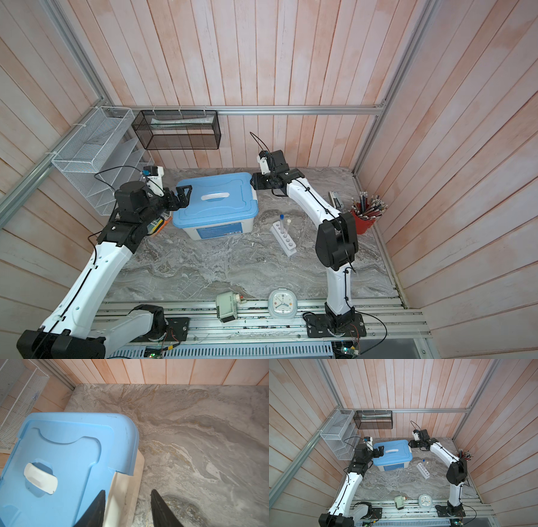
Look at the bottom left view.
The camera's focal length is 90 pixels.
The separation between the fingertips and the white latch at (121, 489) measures 0.014 m.
